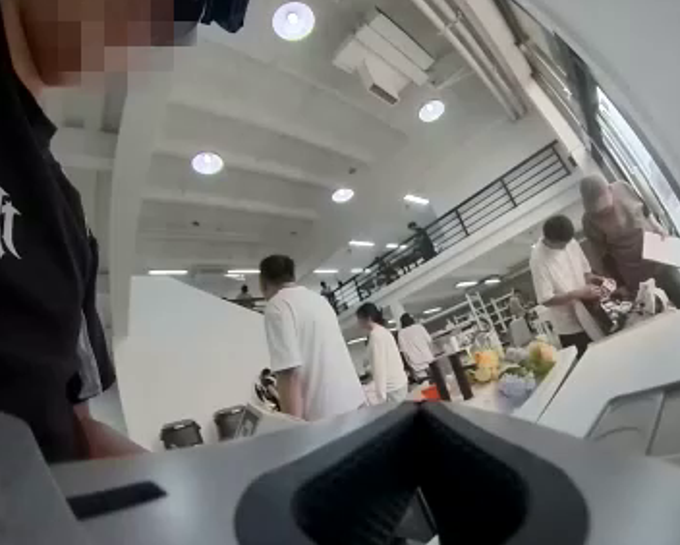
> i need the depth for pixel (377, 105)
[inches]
about 182.9 in
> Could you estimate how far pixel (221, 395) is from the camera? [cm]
about 476.3 cm
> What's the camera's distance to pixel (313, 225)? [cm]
about 745.5 cm
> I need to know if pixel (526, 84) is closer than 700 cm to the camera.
yes
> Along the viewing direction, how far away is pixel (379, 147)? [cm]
about 555.3 cm
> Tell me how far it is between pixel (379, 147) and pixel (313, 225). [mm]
about 2703 mm
